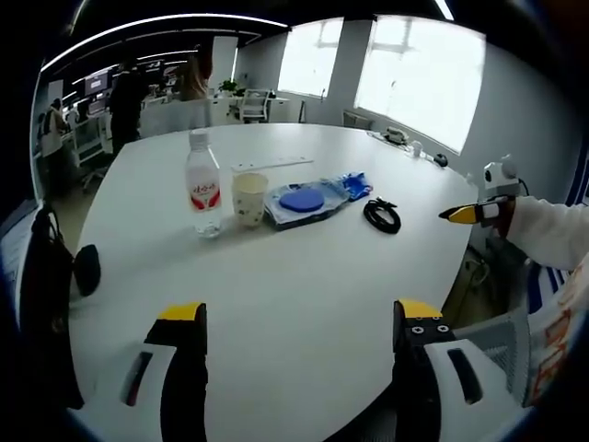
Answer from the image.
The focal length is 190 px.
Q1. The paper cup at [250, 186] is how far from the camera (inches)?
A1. Estimated at 13 in.

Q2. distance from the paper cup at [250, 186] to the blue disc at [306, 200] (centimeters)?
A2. roughly 14 cm

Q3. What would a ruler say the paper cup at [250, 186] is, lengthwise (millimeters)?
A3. close to 99 mm

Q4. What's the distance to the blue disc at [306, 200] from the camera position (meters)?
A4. The camera is 0.44 m from the blue disc at [306, 200].

